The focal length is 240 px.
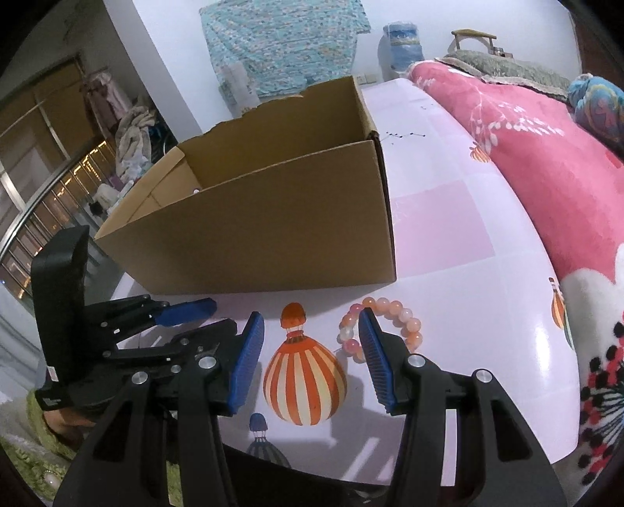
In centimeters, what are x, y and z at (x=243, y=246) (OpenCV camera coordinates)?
(-4.5, -0.7, 15.8)

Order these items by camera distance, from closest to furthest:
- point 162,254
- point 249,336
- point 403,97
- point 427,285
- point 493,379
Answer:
point 493,379 → point 249,336 → point 427,285 → point 162,254 → point 403,97

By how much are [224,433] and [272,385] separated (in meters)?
0.058

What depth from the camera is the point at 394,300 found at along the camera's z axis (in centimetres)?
16.2

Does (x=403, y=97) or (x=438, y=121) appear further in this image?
(x=403, y=97)

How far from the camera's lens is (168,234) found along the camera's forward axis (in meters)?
0.155

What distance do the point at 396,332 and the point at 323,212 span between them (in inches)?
3.58

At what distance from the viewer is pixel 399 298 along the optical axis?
16.1cm

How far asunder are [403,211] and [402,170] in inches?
2.83

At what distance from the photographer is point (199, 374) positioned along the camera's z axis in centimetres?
6.8

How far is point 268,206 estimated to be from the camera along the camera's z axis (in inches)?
4.96

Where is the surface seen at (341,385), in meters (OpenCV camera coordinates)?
(0.021, 0.082, 0.137)

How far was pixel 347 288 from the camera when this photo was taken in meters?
0.183

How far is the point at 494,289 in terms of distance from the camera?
0.126m

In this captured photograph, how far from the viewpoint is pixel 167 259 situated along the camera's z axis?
0.186 m

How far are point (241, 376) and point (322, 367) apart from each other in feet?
0.278

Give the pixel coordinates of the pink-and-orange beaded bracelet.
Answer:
(405,320)

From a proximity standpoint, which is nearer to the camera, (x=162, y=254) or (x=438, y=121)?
(x=162, y=254)
